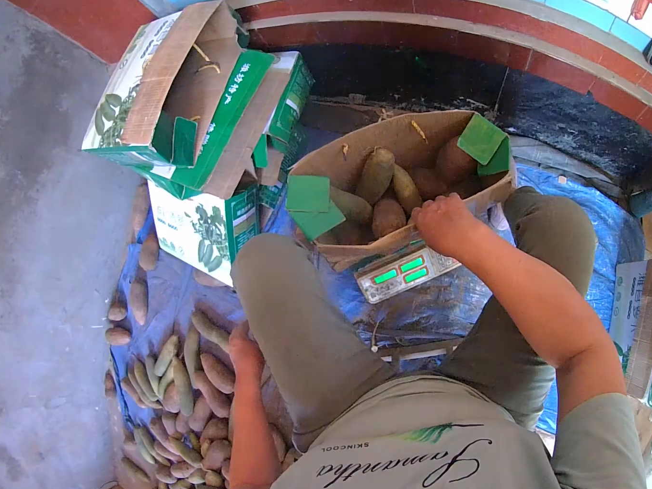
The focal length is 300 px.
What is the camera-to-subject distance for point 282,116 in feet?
2.15

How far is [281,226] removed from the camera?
85.3 centimetres

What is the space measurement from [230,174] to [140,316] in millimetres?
687

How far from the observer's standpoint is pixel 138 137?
0.40m

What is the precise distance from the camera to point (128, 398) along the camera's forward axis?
35.88 inches

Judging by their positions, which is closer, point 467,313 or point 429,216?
point 429,216

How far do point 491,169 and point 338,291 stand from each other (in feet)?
1.62

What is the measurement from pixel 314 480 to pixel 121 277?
113.9cm

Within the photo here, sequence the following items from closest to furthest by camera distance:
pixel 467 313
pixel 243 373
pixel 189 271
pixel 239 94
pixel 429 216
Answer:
pixel 429 216
pixel 243 373
pixel 239 94
pixel 467 313
pixel 189 271

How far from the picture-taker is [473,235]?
32.0cm

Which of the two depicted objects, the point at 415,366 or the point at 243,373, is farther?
the point at 415,366

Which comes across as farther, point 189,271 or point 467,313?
point 189,271

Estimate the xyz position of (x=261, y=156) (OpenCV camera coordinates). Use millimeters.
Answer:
(-156, -213, 681)

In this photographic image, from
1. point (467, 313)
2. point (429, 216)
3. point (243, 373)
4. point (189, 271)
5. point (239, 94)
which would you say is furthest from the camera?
point (189, 271)

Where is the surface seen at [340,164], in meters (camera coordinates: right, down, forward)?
(0.027, -0.153, 0.547)

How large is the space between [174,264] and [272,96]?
667 mm

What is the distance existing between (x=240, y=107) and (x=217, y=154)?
0.365ft

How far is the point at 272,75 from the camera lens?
0.64 meters

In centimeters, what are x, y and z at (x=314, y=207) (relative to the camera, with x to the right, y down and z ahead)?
(-2.0, -6.0, 48.0)

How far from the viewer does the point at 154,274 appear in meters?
0.96

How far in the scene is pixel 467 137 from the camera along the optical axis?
0.43 metres

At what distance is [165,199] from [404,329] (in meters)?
0.75

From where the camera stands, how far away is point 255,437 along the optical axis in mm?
371
